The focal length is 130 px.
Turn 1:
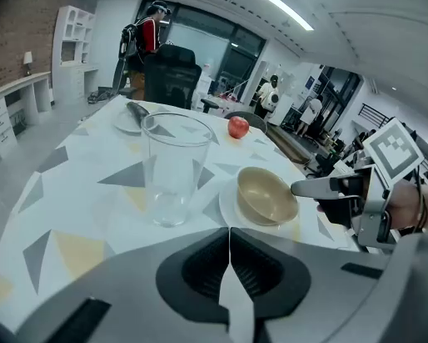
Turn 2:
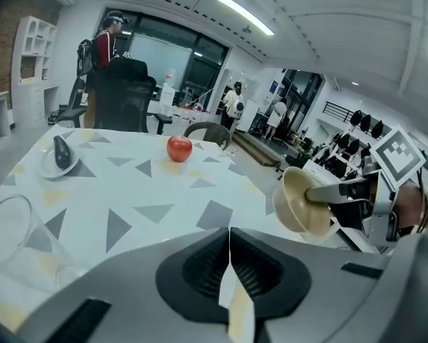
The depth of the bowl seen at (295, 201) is 20 centimeters.
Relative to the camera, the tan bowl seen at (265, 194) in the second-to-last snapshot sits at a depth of 24 centimeters.
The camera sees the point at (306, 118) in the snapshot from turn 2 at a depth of 435 centimeters.
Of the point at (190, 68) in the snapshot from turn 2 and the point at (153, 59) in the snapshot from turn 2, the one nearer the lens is the point at (153, 59) in the snapshot from turn 2.
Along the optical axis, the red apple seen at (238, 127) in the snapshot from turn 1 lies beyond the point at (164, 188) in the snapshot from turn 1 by 31 centimeters.
